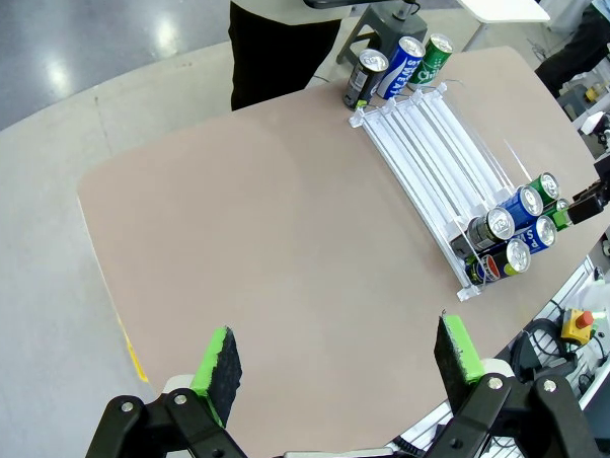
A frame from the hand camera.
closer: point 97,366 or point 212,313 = point 212,313
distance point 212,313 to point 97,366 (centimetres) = 100.1
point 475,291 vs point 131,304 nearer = point 131,304
